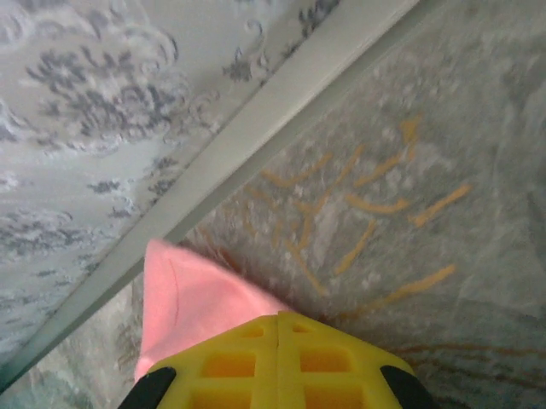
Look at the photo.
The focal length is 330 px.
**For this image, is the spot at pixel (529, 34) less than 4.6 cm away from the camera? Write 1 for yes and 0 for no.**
0

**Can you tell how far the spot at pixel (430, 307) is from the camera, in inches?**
2.9

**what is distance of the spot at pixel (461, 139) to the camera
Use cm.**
7.1

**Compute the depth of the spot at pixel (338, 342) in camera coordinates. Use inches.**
2.9

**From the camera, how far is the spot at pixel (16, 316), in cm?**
28.6

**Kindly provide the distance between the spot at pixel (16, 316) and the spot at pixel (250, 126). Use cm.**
29.1

